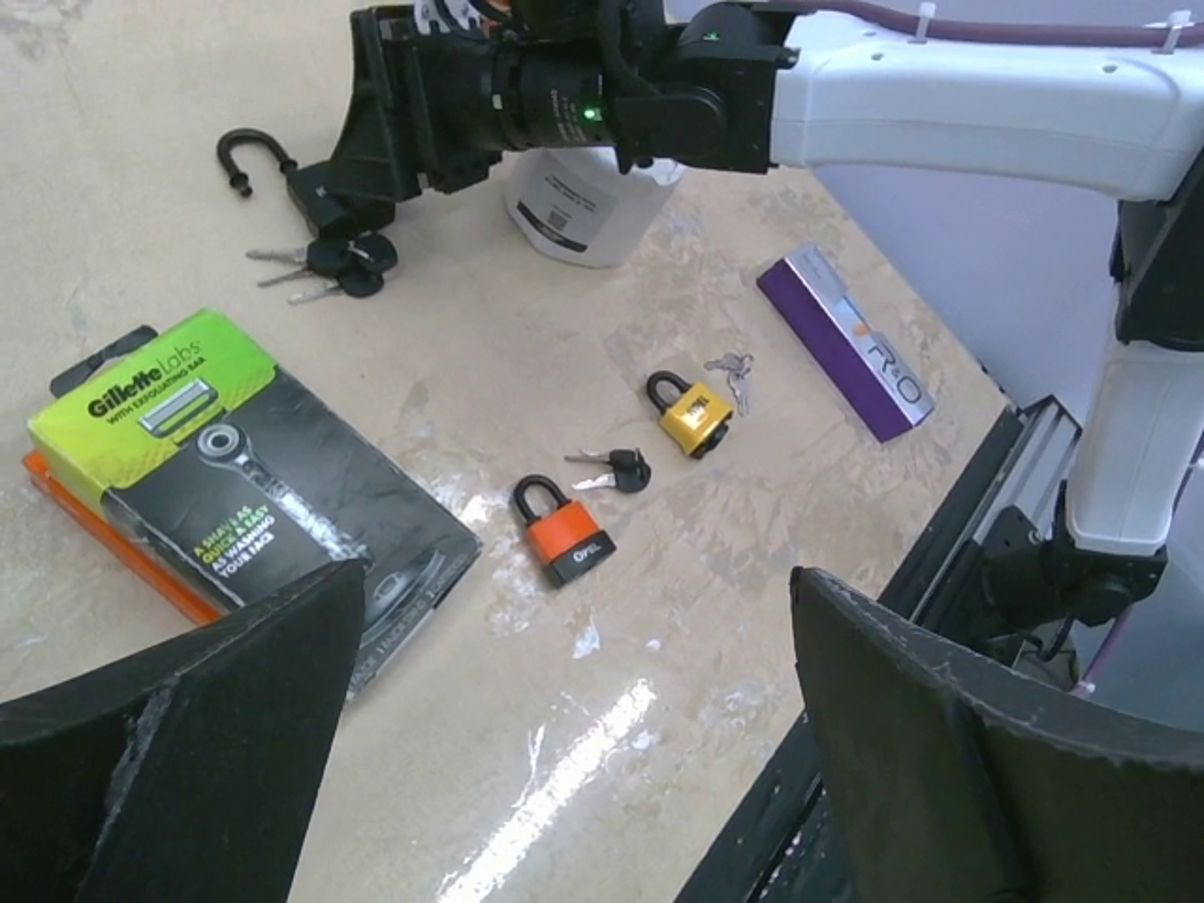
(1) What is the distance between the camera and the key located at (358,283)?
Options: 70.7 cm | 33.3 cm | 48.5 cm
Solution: 48.5 cm
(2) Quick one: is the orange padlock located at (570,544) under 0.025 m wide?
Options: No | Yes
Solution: No
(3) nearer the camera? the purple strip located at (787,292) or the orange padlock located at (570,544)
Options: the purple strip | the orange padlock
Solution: the orange padlock
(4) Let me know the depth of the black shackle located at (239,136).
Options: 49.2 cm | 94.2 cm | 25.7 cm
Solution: 49.2 cm
